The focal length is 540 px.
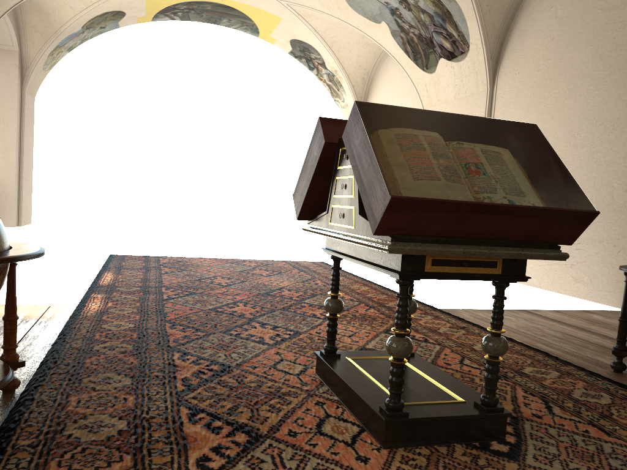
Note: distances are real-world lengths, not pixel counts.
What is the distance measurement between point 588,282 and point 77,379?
8.54m

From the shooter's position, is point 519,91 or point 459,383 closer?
point 459,383

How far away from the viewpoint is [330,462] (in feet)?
9.32

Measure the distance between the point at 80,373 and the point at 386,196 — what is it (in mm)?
2678

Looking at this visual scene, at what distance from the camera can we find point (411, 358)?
4267 millimetres

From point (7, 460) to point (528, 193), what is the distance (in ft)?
9.74

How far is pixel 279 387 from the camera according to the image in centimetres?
392

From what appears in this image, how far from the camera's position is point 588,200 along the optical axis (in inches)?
119

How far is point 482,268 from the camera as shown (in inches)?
122

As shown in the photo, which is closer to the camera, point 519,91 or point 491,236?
point 491,236

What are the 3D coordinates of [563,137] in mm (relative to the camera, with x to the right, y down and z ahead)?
(4667, -2030, 10155)

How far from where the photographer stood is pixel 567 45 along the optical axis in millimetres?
10131

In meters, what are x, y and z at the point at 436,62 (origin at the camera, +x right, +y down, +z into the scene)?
(3.12, -4.67, 13.80)

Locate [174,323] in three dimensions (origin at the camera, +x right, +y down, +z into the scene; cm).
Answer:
(-145, 81, 564)

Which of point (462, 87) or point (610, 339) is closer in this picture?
point (610, 339)

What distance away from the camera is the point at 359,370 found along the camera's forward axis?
387 cm

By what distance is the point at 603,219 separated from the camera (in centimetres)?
917

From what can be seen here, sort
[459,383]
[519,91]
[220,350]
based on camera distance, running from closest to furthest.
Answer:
[459,383], [220,350], [519,91]

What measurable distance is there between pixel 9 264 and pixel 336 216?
202cm

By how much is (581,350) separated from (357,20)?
1208 centimetres

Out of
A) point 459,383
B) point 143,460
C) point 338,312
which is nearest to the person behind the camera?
point 143,460

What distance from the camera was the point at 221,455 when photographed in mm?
2837

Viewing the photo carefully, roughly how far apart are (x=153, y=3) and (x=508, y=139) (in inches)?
659
